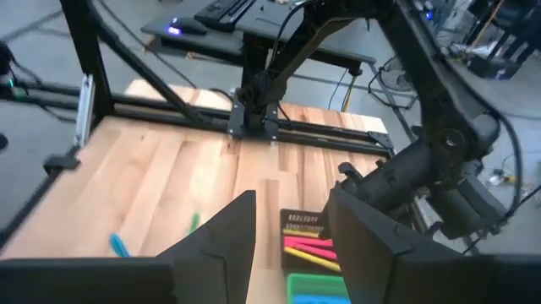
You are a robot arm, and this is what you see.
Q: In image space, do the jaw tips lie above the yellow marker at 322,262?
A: yes
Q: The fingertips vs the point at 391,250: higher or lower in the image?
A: higher
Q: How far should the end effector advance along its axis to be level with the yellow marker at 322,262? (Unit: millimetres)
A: around 275 millimetres
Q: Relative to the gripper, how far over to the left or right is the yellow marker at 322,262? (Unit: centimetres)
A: right: 8.2 centimetres
